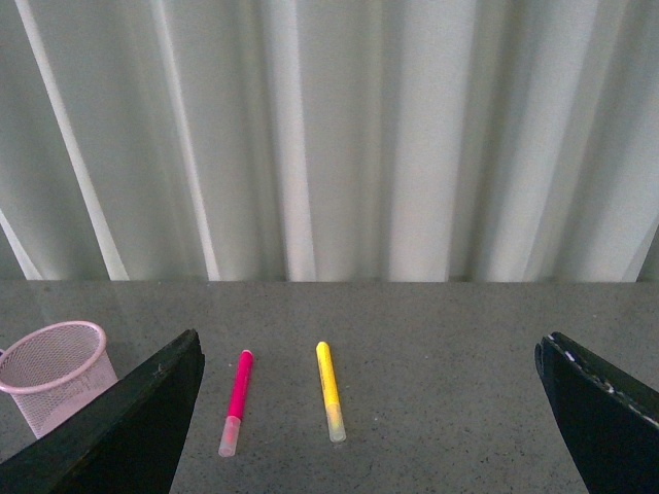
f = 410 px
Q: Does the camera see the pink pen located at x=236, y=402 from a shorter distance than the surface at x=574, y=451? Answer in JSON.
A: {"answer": false}
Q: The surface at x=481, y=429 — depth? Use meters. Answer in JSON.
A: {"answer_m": 0.407}
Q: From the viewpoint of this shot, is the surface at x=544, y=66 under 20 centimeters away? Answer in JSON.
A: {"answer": false}
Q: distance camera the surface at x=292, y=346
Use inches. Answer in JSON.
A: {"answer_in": 20.5}
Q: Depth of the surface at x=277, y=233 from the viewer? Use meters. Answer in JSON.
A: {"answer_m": 0.659}
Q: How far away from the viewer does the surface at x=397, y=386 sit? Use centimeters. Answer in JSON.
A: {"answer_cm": 45.7}
